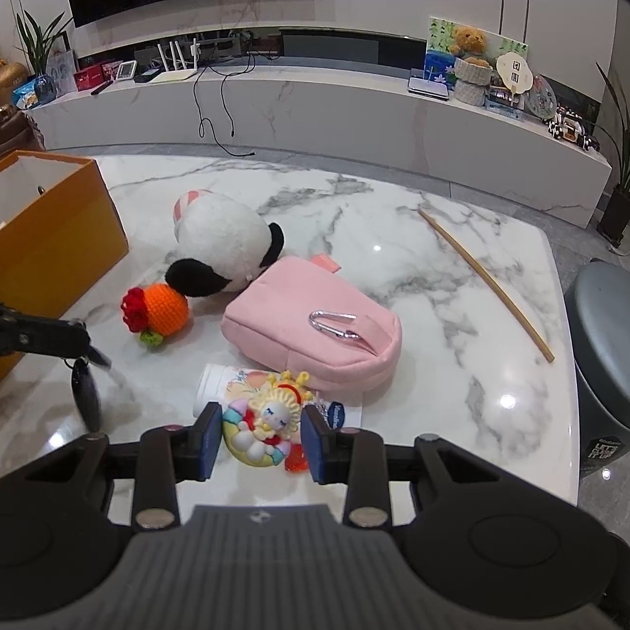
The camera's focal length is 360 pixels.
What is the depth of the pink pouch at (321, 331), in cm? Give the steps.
Real span ≈ 12.1 cm
Opposite edges: (244, 291), (394, 368)
Span in pixels = √((394 − 244)² + (368 − 291)²) = 169 px
Distance from the camera = focal length × real span / span in pixels = 360 × 12.1 / 169 = 25.8 cm
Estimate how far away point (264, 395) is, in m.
0.15
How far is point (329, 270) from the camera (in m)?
0.29
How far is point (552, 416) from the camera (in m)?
0.22
